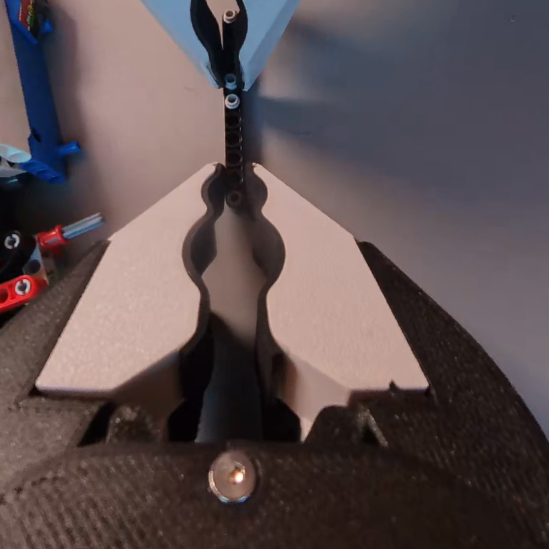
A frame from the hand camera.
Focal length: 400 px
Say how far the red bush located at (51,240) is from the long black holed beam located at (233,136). approximately 0.077 meters
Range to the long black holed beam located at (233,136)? approximately 0.148 meters
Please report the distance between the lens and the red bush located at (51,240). approximately 0.134 meters
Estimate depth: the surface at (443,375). approximately 0.074 meters
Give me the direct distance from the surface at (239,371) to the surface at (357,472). approximately 0.093 meters
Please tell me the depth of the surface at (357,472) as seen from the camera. approximately 0.057 meters
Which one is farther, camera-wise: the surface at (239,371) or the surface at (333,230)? the surface at (239,371)
